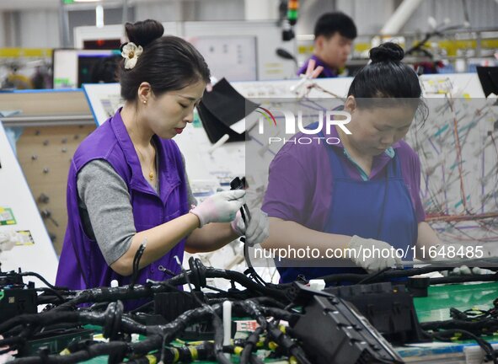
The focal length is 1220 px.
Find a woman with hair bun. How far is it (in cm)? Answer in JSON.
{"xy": [145, 174], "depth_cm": 388.3}
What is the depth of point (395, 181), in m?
3.419
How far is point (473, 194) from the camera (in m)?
3.453
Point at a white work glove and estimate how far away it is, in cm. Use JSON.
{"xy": [455, 259], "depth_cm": 345.9}
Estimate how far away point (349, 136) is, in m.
3.403
